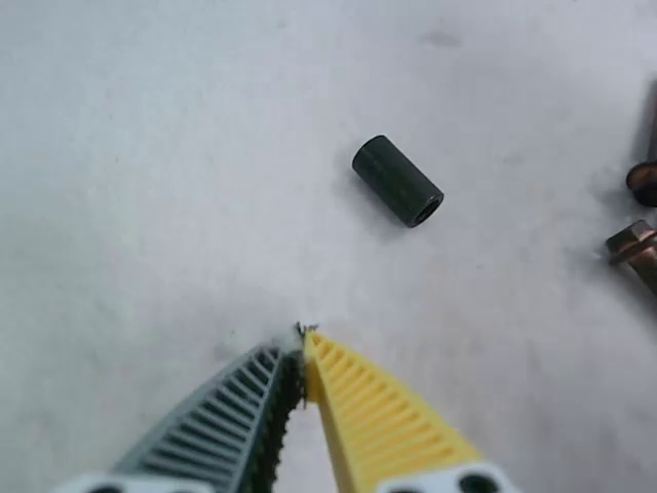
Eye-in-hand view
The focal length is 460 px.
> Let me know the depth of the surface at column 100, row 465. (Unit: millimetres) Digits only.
150
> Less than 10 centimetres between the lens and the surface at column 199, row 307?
No
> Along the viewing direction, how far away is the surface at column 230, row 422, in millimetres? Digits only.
93
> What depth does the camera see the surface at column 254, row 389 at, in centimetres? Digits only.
10.5
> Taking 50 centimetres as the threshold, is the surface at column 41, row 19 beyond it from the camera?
No
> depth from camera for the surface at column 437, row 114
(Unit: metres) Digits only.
0.211
